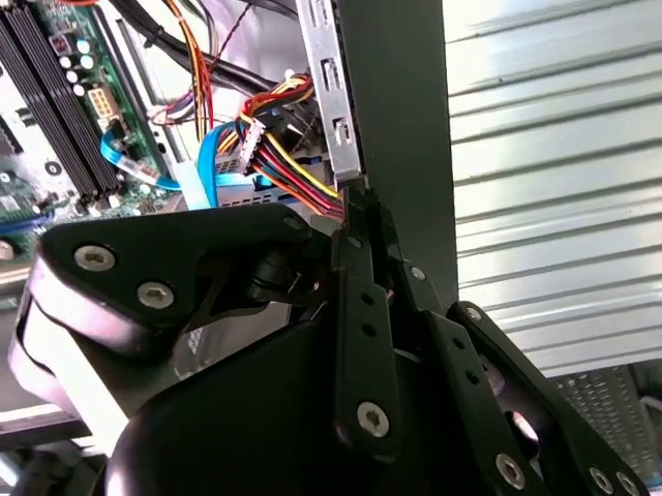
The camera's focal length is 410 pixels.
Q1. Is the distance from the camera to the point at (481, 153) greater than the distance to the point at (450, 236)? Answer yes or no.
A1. Yes

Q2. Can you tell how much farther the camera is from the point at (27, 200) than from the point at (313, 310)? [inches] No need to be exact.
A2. 9

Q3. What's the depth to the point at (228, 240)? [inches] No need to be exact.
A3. 4

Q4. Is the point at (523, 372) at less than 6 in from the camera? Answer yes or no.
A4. Yes

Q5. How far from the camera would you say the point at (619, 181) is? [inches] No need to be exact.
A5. 15

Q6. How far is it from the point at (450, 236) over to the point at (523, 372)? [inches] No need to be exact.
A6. 4

